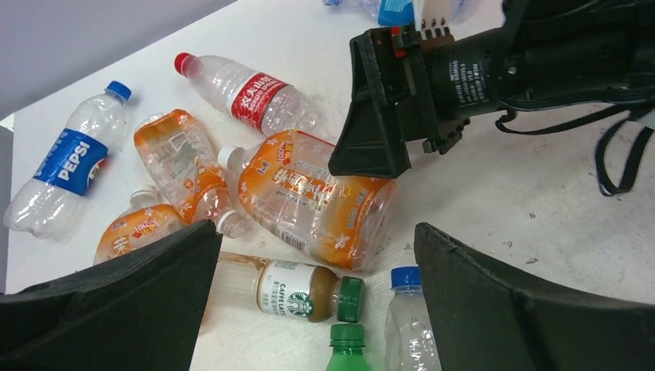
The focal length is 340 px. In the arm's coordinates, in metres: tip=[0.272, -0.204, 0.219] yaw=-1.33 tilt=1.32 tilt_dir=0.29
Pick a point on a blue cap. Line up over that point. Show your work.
Blue cap: pixel (405, 276)
Going straight down, the gripper lands at: (360, 284)
Gap right in the image: about 0.040 m
Gap up in the image: about 0.006 m
Image right, in the arm's axes = (cos(yaw), sin(yaw)) = (cos(-1.33), sin(-1.33)) = (0.238, -0.971)
Image up, in the arm's axes = (-sin(yaw), cos(yaw)) = (0.971, 0.238)
Move = gap right * image right + gap up * image up = 0.040 * (0.238, -0.971) + 0.006 * (0.971, 0.238) = (0.015, -0.037) m
New position = tip + move = (0.272, -0.204) + (0.015, -0.037) = (0.287, -0.241) m
Length of the move = sqrt(0.015^2 + (-0.037)^2) = 0.040 m
Lined up already (within 0.02 m)? 0.040 >= 0.02, so no
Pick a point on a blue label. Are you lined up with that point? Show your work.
Blue label: pixel (69, 166)
Going straight down, the gripper lands at: (360, 284)
Gap right in the image: about -0.371 m
Gap up in the image: about 0.156 m
Image right, in the arm's axes = (cos(yaw), sin(yaw)) = (cos(-1.33), sin(-1.33)) = (0.238, -0.971)
Image up, in the arm's axes = (-sin(yaw), cos(yaw)) = (0.971, 0.238)
Move = gap right * image right + gap up * image up = -0.371 * (0.238, -0.971) + 0.156 * (0.971, 0.238) = (0.063, 0.397) m
New position = tip + move = (0.272, -0.204) + (0.063, 0.397) = (0.335, 0.193) m
Length of the move = sqrt(0.063^2 + 0.397^2) = 0.402 m
Lined up (within 0.02 m)? 0.402 >= 0.02, so no
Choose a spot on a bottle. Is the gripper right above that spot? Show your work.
Bottle: pixel (44, 206)
Going straight down, the gripper lands at: (360, 284)
Gap right in the image: about -0.402 m
Gap up in the image: about 0.106 m
Image right, in the arm's axes = (cos(yaw), sin(yaw)) = (cos(-1.33), sin(-1.33)) = (0.238, -0.971)
Image up, in the arm's axes = (-sin(yaw), cos(yaw)) = (0.971, 0.238)
Move = gap right * image right + gap up * image up = -0.402 * (0.238, -0.971) + 0.106 * (0.971, 0.238) = (0.007, 0.416) m
New position = tip + move = (0.272, -0.204) + (0.007, 0.416) = (0.279, 0.212) m
Length of the move = sqrt(0.007^2 + 0.416^2) = 0.416 m
Lined up (within 0.02 m)? 0.416 >= 0.02, so no
